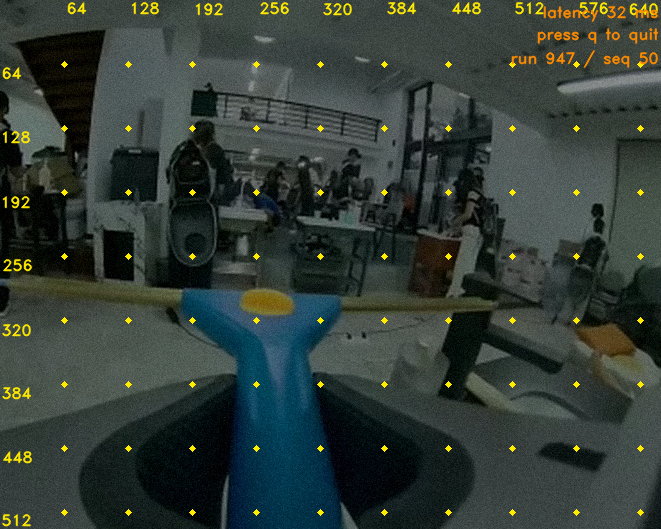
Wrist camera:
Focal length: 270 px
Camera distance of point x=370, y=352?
1.88 metres.

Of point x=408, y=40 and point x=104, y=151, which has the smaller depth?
Point x=104, y=151.

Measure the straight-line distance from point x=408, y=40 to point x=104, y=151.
3.49 metres.

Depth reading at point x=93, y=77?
2.10 metres.

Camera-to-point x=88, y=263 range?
1.96 metres.

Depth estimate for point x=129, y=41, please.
1.90 metres.

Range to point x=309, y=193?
2.88 metres.

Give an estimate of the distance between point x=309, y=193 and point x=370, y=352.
1.78 metres.

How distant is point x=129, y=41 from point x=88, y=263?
2.55 metres.

